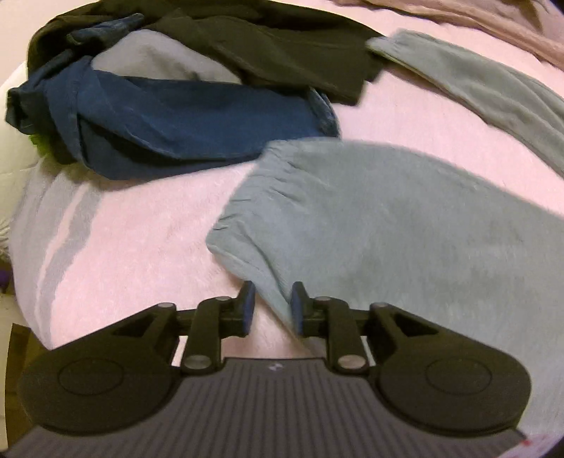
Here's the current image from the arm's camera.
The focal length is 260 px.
Point to a pale grey cloth, then give the depth in cm. It may not be in the frame, in which case answer "N/A".
Answer: (152, 59), 28.5 centimetres
Point to a black garment, then give the depth in cm. It may not be in the frame, in which case answer "N/A".
Answer: (282, 46), 33.9 centimetres
Estimate how far from the lens the pink bedspread at (140, 246) is. Use cm. It may not be in the frame, in which case answer "N/A".
Answer: 24.4 centimetres or so.
